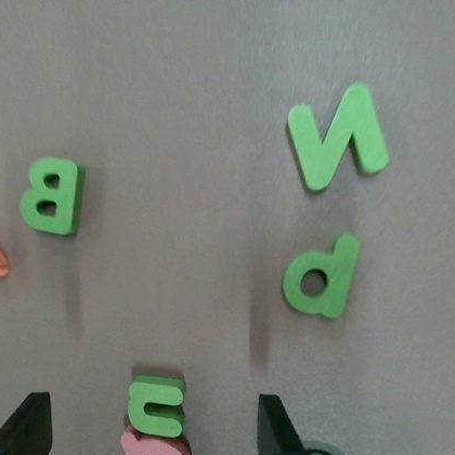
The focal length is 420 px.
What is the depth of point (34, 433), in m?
0.137
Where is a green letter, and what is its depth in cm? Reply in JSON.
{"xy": [155, 403], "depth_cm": 18.8}
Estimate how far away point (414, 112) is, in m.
0.153
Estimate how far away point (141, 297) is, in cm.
18.4
